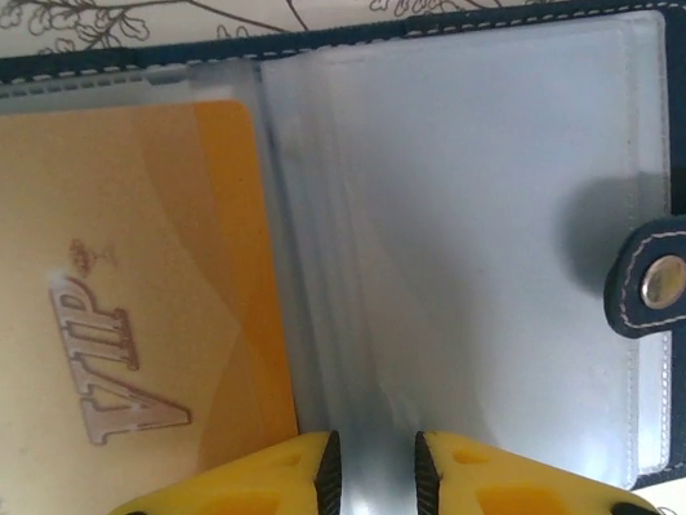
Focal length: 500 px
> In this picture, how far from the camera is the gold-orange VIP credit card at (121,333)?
7.9 cm.
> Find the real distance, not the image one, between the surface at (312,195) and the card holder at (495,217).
3.4 cm.
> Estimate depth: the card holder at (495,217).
9.1 cm.
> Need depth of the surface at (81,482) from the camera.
8.2 cm.
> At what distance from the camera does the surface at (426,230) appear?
8.9 cm.
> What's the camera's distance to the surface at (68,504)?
8.3 cm.
